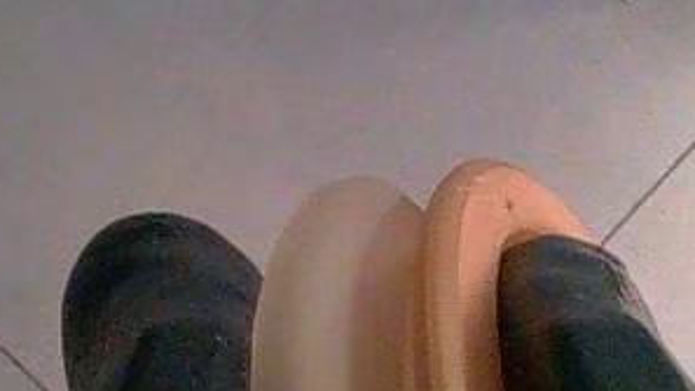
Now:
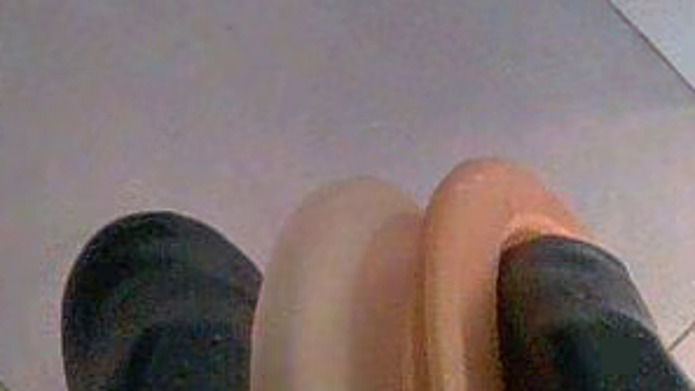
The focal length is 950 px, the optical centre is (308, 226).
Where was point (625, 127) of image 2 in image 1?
[553, 29]
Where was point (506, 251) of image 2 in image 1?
on the gripper
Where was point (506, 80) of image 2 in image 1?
out of view
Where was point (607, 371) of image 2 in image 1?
on the gripper
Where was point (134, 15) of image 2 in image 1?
out of view
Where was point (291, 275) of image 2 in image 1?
on the gripper
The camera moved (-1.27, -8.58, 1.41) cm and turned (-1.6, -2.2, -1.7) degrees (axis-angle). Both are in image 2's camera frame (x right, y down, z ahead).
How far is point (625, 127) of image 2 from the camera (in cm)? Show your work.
Same point in image 1: (553, 29)
Lens distortion: small
Without the rotation = (553, 29) rotated by (1.6, 2.2, 1.7) degrees = (600, 7)
Disparity in y = 7 - 127 = -120 px
Pixels from centre = 7 - 226 = -219 px
Depth = (focal length * move down - pixels from centre * move ahead) / disparity = (950 * (-8.58) - (-219) * 1.41) / (-120) = (-8151 - (-308.79)) / (-120) = -7842.21 / (-120) = 65.4 cm
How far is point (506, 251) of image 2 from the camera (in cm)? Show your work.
Same point in image 1: it moves with the camera, so can't triangulate
Estimated depth ≈ 8.9 cm
